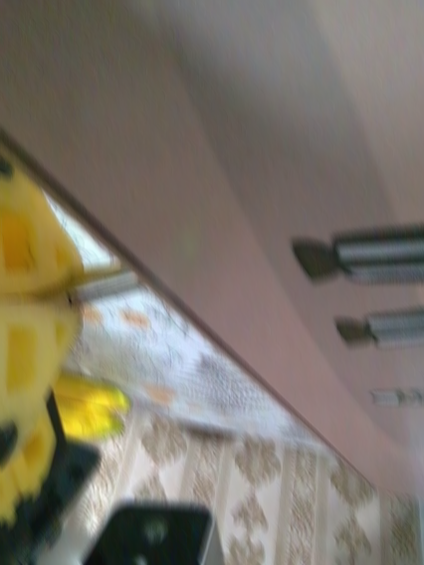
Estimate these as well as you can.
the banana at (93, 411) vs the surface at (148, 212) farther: The banana at (93, 411).
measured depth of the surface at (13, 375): 6.9 cm.
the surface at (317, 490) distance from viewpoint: 54.6 cm.
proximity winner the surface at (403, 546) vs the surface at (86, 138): The surface at (86, 138).
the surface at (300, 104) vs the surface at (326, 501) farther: The surface at (326, 501).
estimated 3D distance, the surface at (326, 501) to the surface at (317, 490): 1.8 cm.
